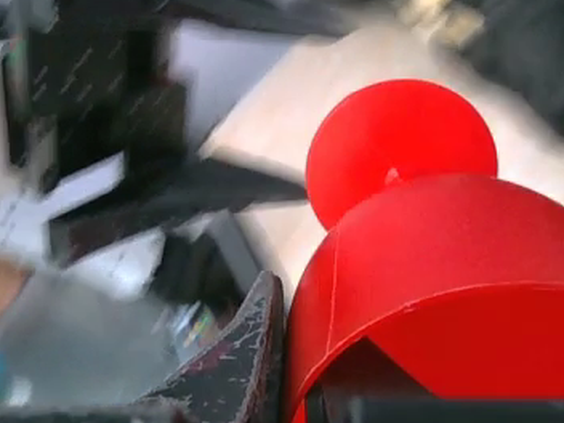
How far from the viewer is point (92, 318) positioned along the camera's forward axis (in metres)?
0.936

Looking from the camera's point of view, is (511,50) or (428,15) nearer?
(511,50)

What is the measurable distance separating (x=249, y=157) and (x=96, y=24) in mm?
640

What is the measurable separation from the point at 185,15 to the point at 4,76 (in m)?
0.072

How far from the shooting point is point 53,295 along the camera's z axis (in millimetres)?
1009

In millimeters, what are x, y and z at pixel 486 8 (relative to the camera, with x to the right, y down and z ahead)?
(186, -185, 557)

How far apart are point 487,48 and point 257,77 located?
448mm

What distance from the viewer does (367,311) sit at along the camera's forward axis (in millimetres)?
92

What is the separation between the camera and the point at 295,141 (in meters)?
0.832

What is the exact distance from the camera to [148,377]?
2.723 feet

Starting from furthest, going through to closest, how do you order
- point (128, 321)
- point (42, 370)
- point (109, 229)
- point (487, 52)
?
point (42, 370), point (128, 321), point (487, 52), point (109, 229)

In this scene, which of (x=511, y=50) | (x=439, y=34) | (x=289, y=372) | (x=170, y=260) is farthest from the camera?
(x=170, y=260)

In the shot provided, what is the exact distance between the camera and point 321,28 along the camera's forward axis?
26.6 centimetres

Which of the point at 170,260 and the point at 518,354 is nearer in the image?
the point at 518,354

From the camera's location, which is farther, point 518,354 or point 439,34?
point 439,34

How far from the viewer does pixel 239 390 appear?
8.1 cm

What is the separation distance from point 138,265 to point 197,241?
0.206m

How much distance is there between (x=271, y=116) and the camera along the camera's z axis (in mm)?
876

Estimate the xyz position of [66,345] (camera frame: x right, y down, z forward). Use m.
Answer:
(-0.318, 0.197, 0.948)

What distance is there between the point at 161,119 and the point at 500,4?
1.203 ft

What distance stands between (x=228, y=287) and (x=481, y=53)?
41.4 cm

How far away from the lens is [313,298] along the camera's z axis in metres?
0.118

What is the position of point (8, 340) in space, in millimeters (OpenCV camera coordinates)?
(-440, 208, 1038)
